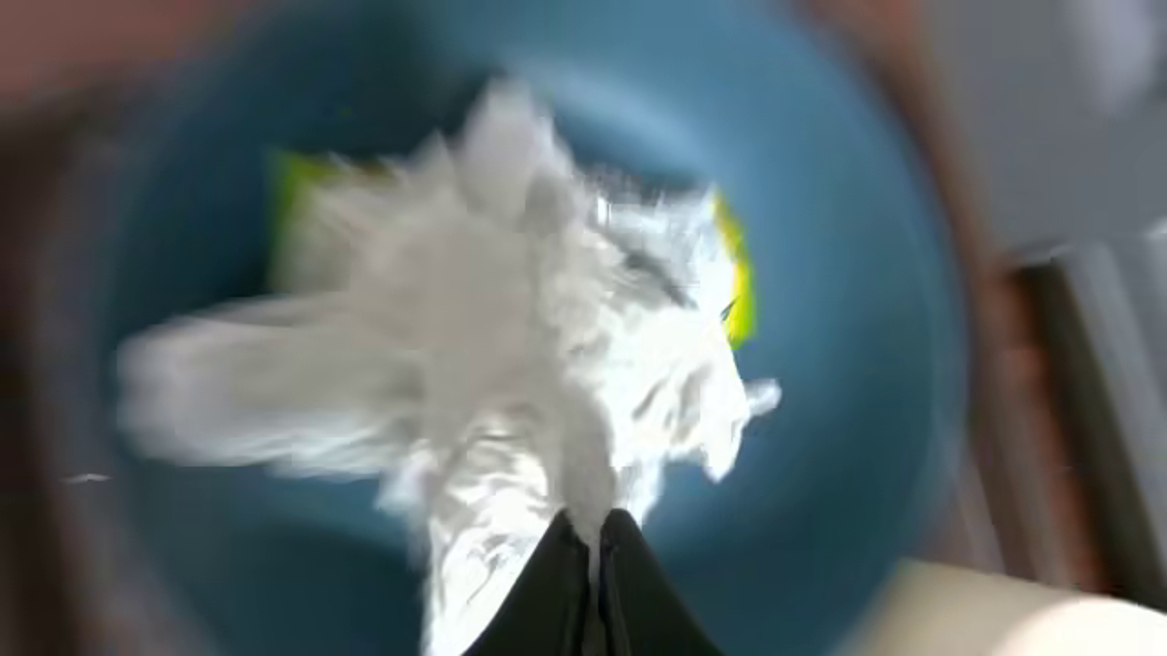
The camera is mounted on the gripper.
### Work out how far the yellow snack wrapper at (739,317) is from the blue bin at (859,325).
0.035 meters.

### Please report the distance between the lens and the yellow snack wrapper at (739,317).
0.179 meters.

